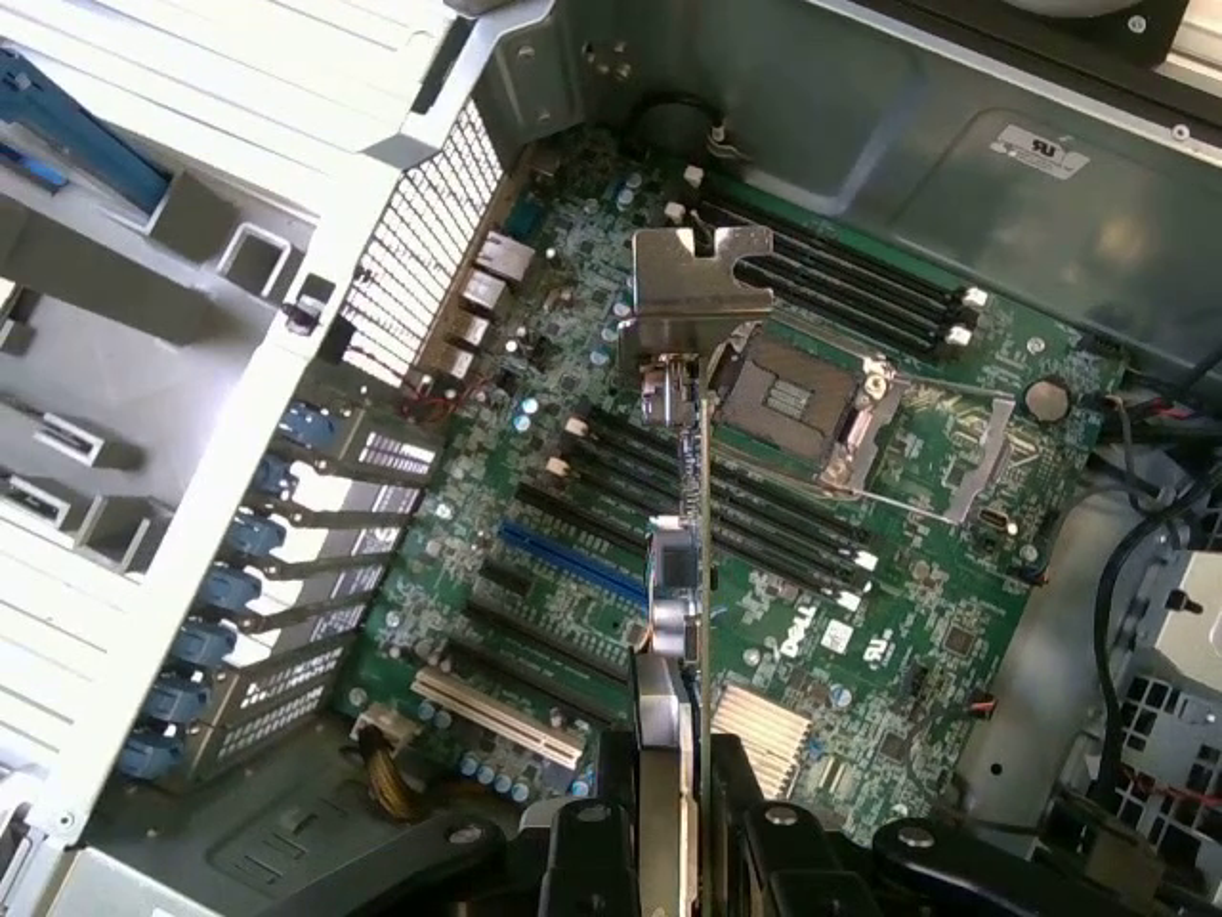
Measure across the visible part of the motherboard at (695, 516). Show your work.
Physical size ≈ 29.2 cm
Endpoints: (428, 419), (1014, 632)
Size in the image = √((1014 − 428)² + (632 − 419)²) = 624 px
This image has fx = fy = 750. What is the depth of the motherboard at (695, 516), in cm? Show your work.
Distance = focal length × physical size ÷ size in the image = 750 × 29.2 ÷ 624 = 35.1 cm
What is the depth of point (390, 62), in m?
0.423
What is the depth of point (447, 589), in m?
0.370
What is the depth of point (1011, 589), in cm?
34.9
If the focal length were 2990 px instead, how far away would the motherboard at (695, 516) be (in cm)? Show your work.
Distance = focal length × physical size ÷ size in the image = 2990 × 29.2 ÷ 624 = 139.9 cm
